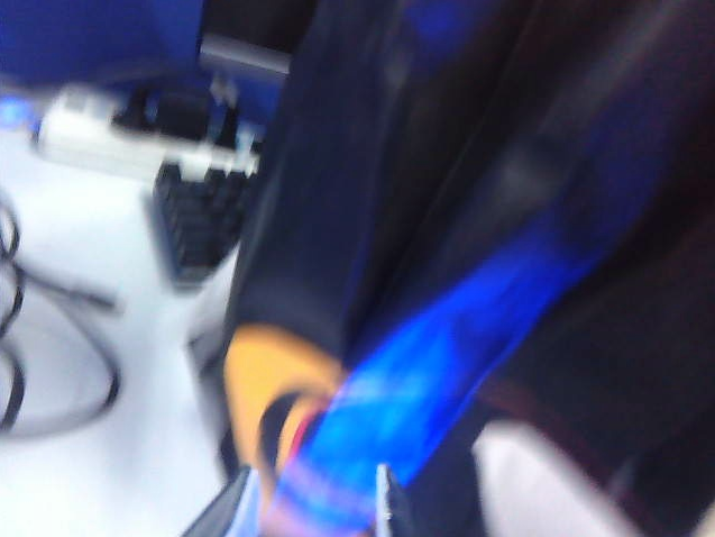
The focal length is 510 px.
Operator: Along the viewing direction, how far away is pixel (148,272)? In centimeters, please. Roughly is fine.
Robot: 37cm.
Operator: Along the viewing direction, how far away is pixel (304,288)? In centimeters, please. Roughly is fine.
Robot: 15cm.
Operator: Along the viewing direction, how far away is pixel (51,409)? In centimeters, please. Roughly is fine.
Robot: 26cm.
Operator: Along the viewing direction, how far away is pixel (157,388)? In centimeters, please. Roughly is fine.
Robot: 29cm.
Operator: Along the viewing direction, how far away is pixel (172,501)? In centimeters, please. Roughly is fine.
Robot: 24cm.
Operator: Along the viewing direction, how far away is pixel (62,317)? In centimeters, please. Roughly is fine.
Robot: 31cm.
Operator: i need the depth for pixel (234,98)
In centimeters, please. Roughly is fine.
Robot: 47cm.
